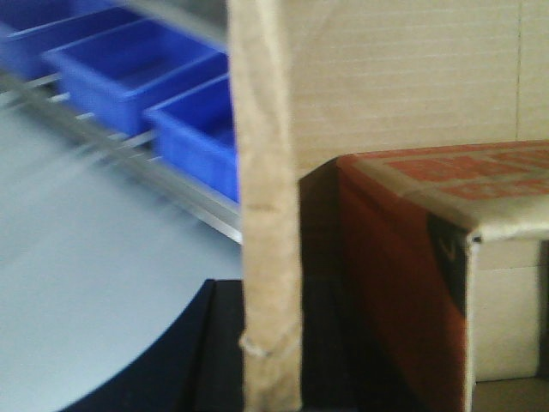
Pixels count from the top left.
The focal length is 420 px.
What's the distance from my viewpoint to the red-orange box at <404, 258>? 11.2 centimetres
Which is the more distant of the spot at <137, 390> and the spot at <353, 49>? The spot at <353, 49>
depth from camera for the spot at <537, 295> 24.4 centimetres
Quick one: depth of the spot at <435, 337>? 11.6 centimetres
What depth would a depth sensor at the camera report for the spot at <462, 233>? 10.2 centimetres
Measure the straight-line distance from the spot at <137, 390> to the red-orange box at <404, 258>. 7.5 centimetres
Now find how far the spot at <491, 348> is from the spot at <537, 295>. 4.0 centimetres
